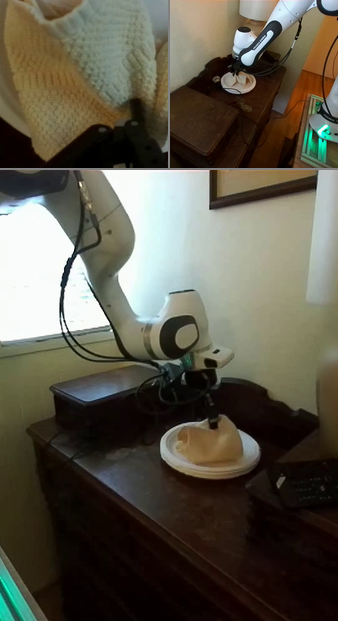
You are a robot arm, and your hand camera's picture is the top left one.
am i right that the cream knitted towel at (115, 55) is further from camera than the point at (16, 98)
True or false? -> False.
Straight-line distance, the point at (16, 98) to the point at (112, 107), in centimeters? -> roughly 11.0cm
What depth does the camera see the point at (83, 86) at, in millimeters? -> Looks like 165mm.
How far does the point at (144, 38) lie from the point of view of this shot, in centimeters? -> Maybe 14.7cm.
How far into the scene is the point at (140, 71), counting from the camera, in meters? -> I'd say 0.152m.
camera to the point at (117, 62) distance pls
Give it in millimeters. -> 152mm.
